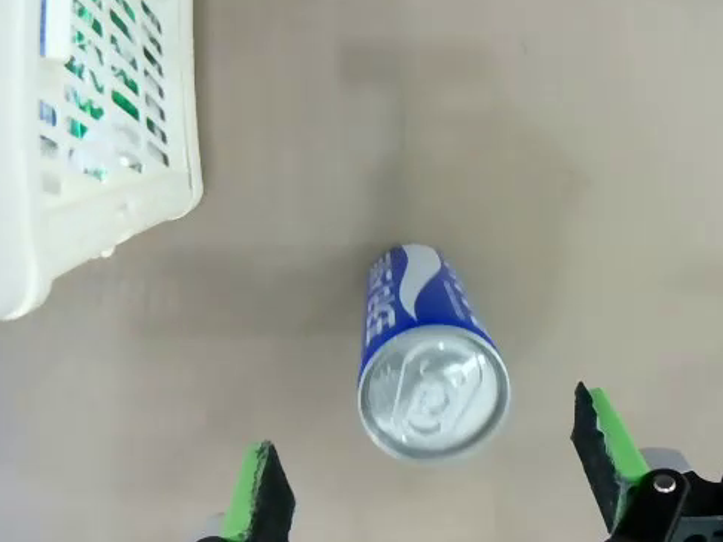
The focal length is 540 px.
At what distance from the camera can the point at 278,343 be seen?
313 mm

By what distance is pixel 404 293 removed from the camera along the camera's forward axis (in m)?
0.206

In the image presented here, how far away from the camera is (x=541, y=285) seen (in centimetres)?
29.9

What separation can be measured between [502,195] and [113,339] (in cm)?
25.2

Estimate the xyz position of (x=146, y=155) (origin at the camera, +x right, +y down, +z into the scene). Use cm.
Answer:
(-10.0, -5.3, 23.2)

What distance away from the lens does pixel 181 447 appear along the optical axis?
0.335 metres

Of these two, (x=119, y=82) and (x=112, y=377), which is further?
(x=112, y=377)

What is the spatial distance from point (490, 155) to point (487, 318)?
0.094 m

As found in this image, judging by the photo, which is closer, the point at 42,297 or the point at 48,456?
the point at 42,297

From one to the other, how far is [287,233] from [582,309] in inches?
7.01

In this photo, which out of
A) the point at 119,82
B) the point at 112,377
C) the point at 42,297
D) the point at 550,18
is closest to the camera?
the point at 42,297

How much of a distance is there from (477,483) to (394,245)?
171 millimetres

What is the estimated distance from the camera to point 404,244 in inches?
11.63

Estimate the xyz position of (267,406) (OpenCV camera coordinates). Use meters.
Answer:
(-0.059, 0.083, 0.324)

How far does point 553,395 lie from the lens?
0.317m

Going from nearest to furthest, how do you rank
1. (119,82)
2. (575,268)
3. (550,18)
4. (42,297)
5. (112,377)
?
(42,297)
(119,82)
(550,18)
(575,268)
(112,377)

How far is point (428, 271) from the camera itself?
233 millimetres

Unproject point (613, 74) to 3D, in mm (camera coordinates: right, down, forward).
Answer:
(140, -111, 267)

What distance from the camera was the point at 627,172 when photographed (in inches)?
11.05

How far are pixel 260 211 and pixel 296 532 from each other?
22.4cm

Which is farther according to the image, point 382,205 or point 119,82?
point 382,205

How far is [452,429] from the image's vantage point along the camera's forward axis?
0.177 metres

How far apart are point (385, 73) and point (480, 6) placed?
0.064 metres
